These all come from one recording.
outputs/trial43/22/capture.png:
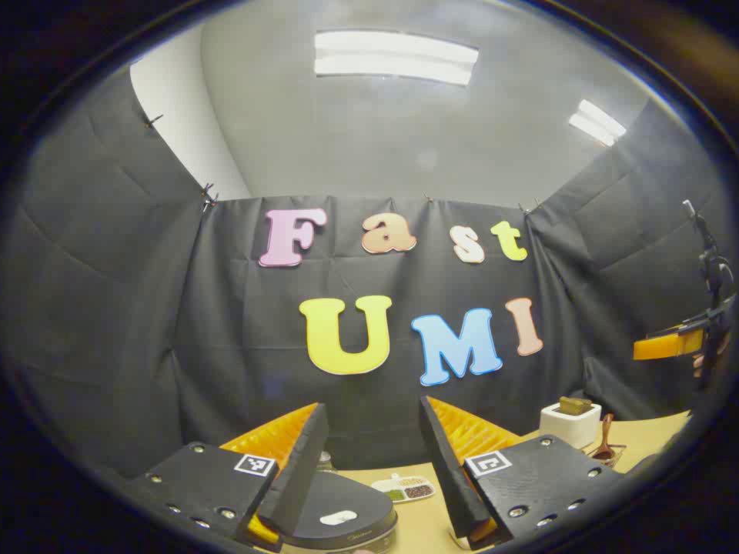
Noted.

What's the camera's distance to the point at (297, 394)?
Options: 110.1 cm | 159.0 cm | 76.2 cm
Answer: 76.2 cm
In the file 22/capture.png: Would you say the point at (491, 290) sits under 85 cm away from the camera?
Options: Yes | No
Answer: No
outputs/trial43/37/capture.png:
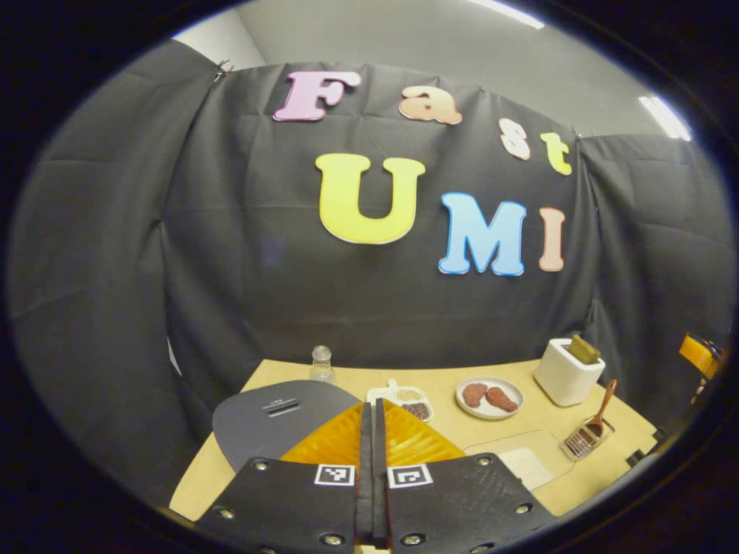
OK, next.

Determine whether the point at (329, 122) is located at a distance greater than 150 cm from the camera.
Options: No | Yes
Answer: No
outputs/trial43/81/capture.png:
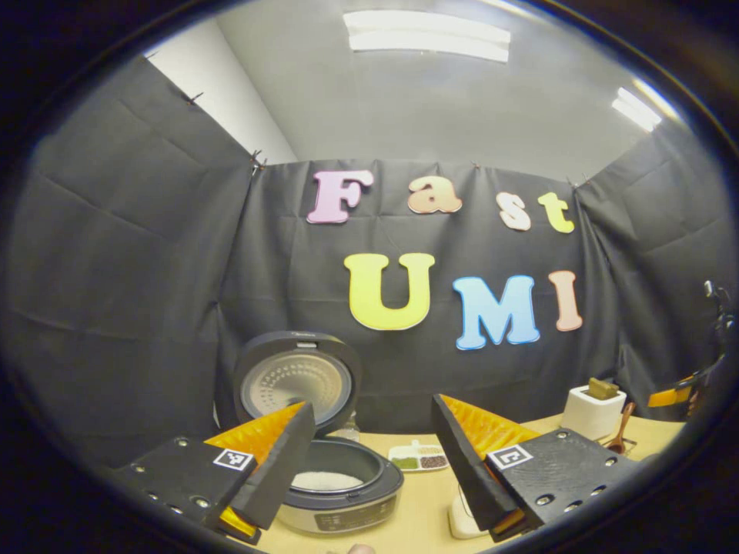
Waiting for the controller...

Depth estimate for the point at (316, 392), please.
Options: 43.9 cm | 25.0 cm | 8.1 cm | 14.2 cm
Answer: 43.9 cm
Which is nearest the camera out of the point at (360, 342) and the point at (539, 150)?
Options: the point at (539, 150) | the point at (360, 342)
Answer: the point at (360, 342)
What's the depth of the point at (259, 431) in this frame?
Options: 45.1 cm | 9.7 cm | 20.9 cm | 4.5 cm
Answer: 9.7 cm
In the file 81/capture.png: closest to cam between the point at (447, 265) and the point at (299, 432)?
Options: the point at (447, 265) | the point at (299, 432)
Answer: the point at (299, 432)
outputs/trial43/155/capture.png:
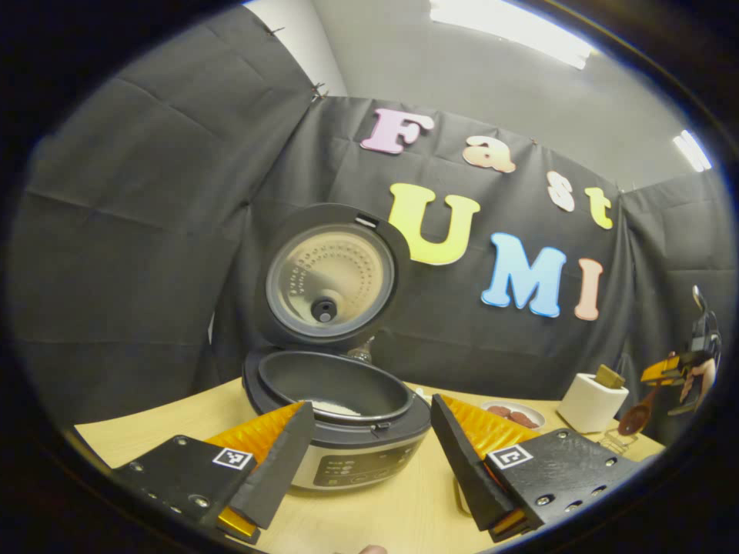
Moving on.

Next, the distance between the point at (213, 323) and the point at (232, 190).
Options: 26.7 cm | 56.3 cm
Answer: 56.3 cm
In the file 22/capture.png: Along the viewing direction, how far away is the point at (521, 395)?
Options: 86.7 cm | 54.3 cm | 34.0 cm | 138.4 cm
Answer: 86.7 cm
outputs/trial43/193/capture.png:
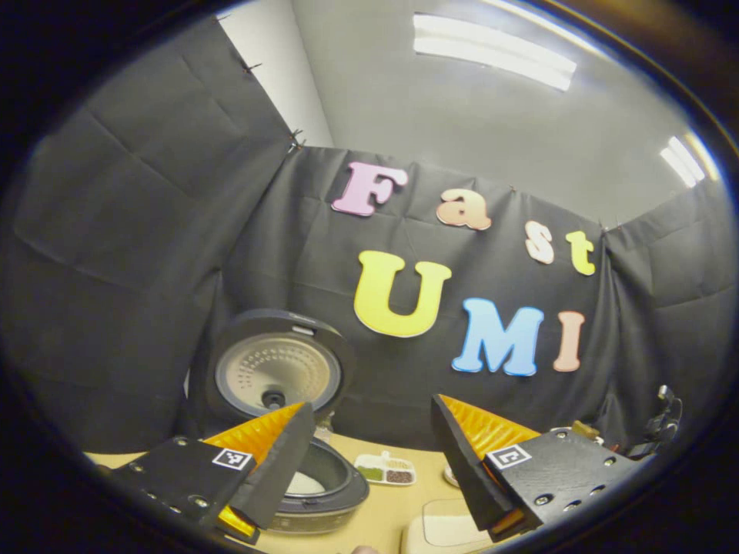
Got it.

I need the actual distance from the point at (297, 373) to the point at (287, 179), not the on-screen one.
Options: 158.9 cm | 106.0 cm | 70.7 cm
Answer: 106.0 cm
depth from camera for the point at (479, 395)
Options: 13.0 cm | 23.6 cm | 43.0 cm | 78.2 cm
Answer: 78.2 cm
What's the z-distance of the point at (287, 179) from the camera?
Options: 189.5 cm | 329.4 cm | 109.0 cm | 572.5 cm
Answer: 109.0 cm
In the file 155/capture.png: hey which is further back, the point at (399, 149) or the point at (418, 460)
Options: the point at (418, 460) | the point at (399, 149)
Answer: the point at (399, 149)
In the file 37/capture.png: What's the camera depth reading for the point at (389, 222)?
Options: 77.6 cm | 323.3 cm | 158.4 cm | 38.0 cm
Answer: 77.6 cm
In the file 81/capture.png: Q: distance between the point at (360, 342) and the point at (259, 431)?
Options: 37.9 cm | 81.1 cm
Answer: 81.1 cm
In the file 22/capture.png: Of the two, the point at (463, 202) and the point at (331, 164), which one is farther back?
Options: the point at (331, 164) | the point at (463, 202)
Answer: the point at (331, 164)
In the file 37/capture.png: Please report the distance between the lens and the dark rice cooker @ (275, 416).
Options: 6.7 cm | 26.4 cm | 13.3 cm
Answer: 26.4 cm
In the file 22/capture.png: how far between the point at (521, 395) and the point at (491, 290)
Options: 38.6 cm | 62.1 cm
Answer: 62.1 cm
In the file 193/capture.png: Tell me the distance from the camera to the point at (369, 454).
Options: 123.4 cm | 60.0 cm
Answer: 60.0 cm
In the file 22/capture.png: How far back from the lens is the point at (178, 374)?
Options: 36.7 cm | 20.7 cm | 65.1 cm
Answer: 65.1 cm
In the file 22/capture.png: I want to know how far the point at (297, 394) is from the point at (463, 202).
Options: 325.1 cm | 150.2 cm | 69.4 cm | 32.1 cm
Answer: 150.2 cm
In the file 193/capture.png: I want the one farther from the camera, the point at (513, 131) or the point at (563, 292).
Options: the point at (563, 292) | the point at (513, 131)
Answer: the point at (513, 131)
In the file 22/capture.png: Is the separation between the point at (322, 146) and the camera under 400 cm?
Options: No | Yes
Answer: Yes
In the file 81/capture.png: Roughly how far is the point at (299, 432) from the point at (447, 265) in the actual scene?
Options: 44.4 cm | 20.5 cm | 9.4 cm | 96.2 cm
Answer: 96.2 cm
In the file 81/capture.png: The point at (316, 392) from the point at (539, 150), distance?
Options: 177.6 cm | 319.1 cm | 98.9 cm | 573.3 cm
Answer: 319.1 cm
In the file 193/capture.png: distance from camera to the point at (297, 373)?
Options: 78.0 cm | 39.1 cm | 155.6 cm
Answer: 39.1 cm
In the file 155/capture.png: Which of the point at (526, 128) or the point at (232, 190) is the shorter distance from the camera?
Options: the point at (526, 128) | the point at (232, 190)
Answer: the point at (232, 190)
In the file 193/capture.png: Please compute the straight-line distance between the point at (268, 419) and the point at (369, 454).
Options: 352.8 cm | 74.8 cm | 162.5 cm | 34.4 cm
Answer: 74.8 cm
